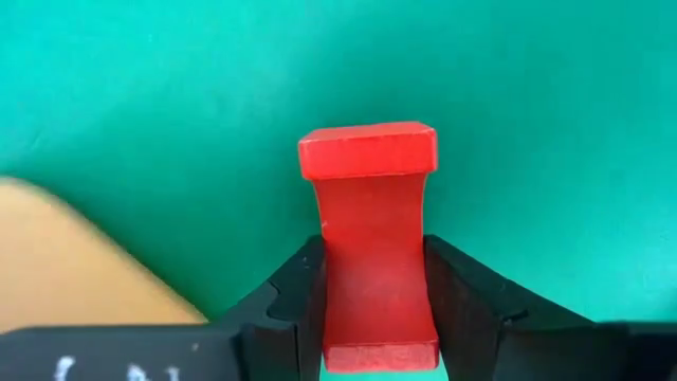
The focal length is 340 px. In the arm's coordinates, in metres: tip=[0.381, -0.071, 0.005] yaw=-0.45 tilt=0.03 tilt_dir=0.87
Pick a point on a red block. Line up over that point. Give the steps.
Red block: pixel (368, 243)
Where the gripper would land: (373, 253)
Error right in the image: about -0.003 m
Error up in the image: about 0.009 m
Image right, in the arm's axes = (cos(yaw), sin(yaw)) = (cos(-0.45), sin(-0.45)) = (0.900, -0.435)
Image up, in the arm's axes = (-sin(yaw), cos(yaw)) = (0.435, 0.900)
Move = error right * image right + error up * image up = -0.003 * (0.900, -0.435) + 0.009 * (0.435, 0.900) = (0.001, 0.009) m
New position = tip + move = (0.381, -0.071) + (0.001, 0.009) = (0.382, -0.062) m
Length of the move = sqrt(0.001^2 + 0.009^2) = 0.009 m
Lined up already (within 0.02 m)? 0.009 < 0.02, so yes
